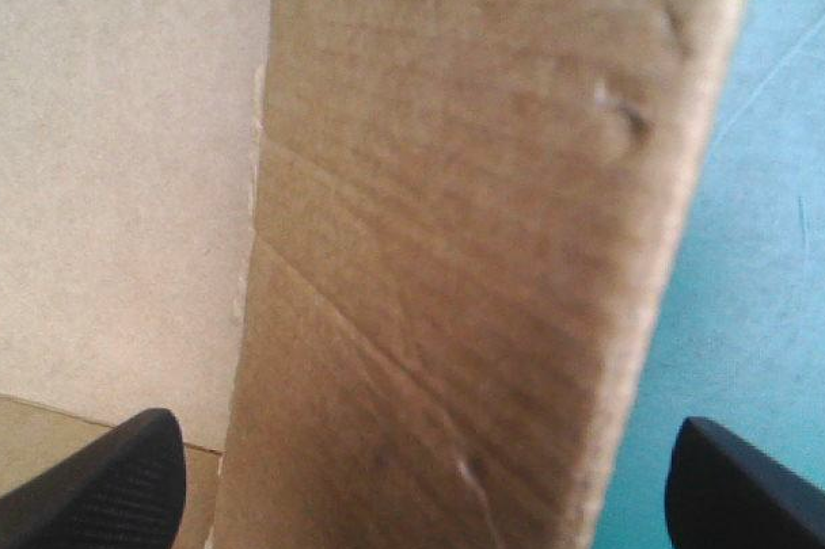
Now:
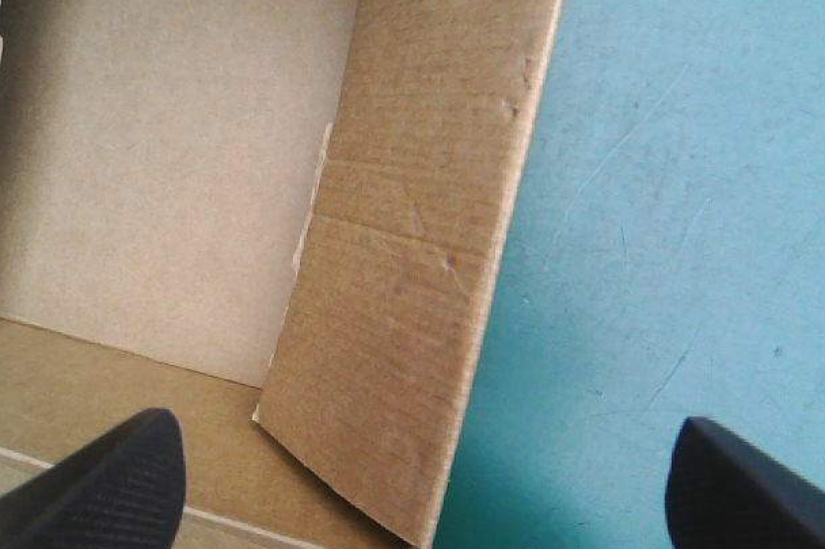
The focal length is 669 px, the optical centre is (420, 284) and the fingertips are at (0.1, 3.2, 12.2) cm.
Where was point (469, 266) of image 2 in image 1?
[517, 511]
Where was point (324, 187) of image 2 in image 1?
[263, 191]
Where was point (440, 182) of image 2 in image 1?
[446, 266]
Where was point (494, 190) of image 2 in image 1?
[577, 346]
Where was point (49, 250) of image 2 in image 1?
out of view
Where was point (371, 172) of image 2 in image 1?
[324, 189]
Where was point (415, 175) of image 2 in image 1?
[398, 228]
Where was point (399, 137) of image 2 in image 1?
[364, 129]
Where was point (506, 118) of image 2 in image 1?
[612, 145]
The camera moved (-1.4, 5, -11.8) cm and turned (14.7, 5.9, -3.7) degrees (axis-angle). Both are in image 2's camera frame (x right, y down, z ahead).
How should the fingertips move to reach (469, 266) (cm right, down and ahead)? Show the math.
Match in image 1: (517, 511)
Lens distortion: small
With the camera's turn undone = (517, 511) rotated by (-14.7, -5.9, 3.7) degrees = (433, 727)
Parallax in y = 727 - 266 = 461 px
Pixels from centre = 727 - 284 = 443 px
Depth = (focal length * move down - pixels from centre * move ahead) / parallax = (669 * 5 - 443 * (-11.8)) / 461 = (3345 - (-5227.4)) / 461 = 8572.4 / 461 = 18.6 cm
Right of the camera = (x - centre x) * depth / focal length = (469 - 420) * 18.6 / 669 = 1.4 cm
Down from the camera = (y - centre y) * depth / focal length = (266 - 284) * 18.6 / 669 = -0.5 cm
Offset = (right, down, depth) - fingertips = (1.4, -0.5, 18.6) - (0.1, 3.2, 12.2) = (1.3, -3.7, 6.4) cm
Would the fingertips close on that exact spot? no
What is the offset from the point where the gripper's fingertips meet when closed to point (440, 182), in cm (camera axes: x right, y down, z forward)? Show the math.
Match in image 1: (446, 266)
Lens distortion: small
With the camera's turn undone = (446, 266) rotated by (-14.7, -5.9, 3.7) degrees = (372, 440)
Parallax in y = 440 - 182 = 258 px
Pixels from centre = 440 - 284 = 156 px
Depth = (focal length * move down - pixels from centre * move ahead) / parallax = (669 * 5 - 156 * (-11.8)) / 258 = (3345 - (-1840.8)) / 258 = 5185.8 / 258 = 20.1 cm
Right of the camera = (x - centre x) * depth / focal length = (440 - 420) * 20.1 / 669 = 0.6 cm
Down from the camera = (y - centre y) * depth / focal length = (182 - 284) * 20.1 / 669 = -3.1 cm
Offset = (right, down, depth) - fingertips = (0.6, -3.1, 20.1) - (0.1, 3.2, 12.2) = (0.5, -6.3, 7.9) cm
Would the fingertips close on that exact spot? no
